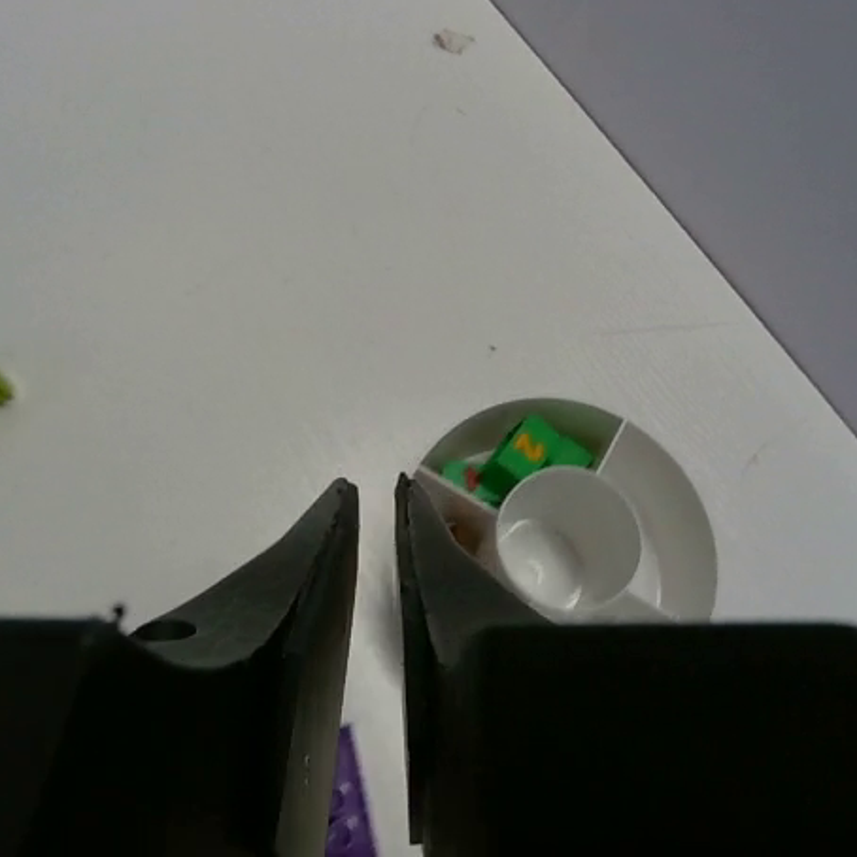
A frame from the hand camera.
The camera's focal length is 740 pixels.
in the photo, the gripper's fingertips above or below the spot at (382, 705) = above
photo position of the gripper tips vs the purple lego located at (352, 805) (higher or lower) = higher
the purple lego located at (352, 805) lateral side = left
